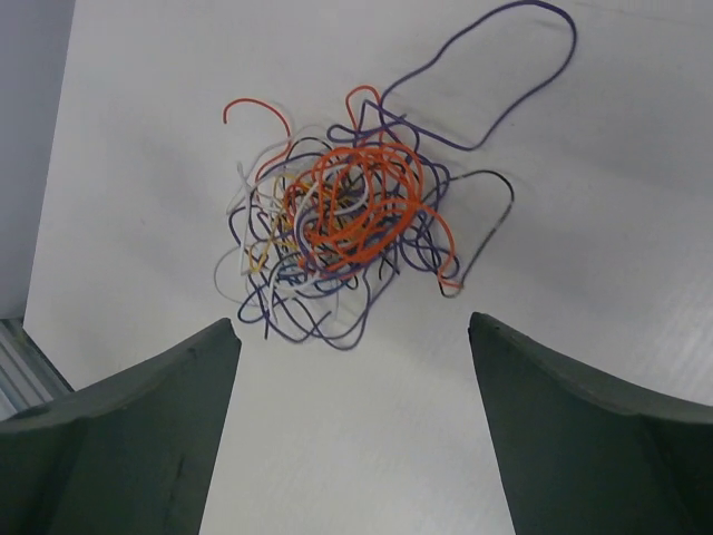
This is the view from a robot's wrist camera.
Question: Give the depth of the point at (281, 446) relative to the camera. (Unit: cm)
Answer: Roughly 30.7 centimeters.

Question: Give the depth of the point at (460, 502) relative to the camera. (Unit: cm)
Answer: Roughly 24.1 centimeters.

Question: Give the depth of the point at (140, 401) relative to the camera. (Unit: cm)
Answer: Roughly 8.3 centimeters.

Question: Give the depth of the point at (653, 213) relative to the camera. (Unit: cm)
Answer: Roughly 18.7 centimeters.

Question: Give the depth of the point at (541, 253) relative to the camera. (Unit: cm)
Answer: Roughly 21.1 centimeters.

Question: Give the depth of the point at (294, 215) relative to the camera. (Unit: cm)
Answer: Roughly 25.0 centimeters.

